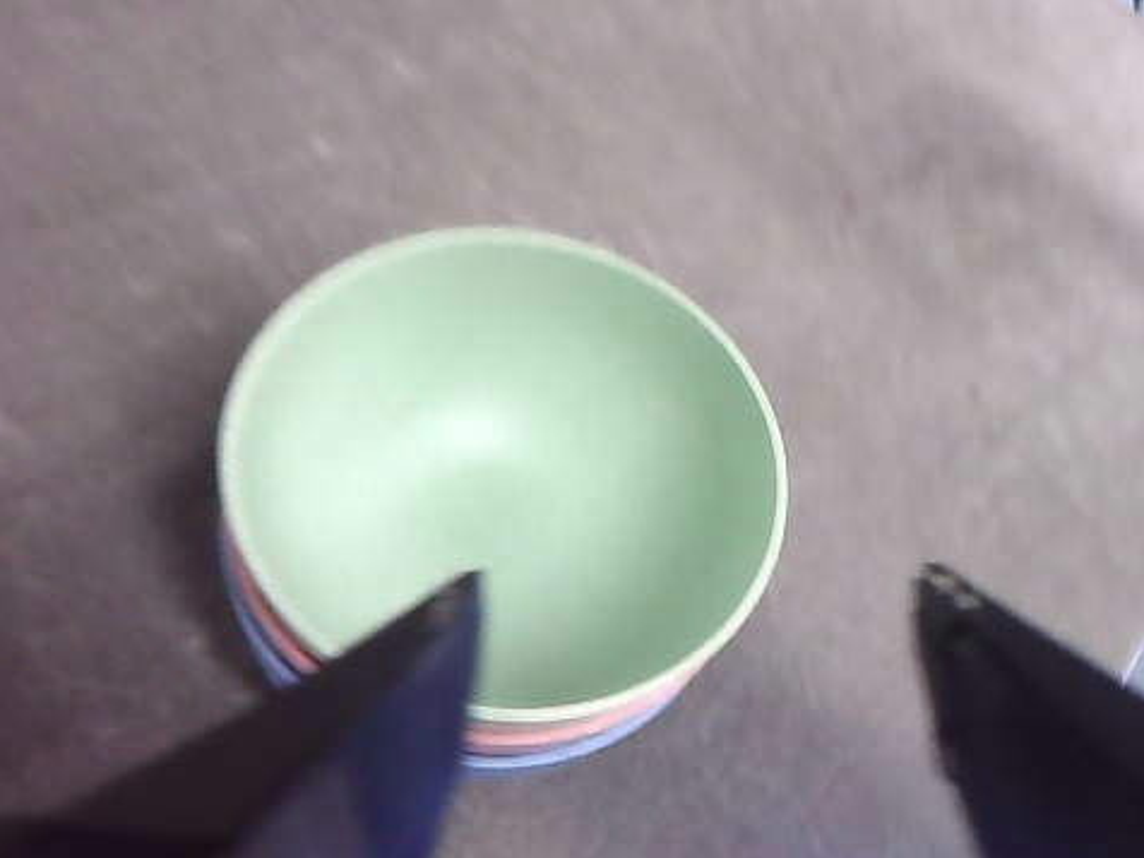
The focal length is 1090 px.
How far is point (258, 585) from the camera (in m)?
0.27
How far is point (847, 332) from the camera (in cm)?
53.9
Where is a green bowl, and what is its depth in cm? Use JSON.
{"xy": [505, 404], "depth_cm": 38.7}
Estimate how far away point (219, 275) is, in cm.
43.9
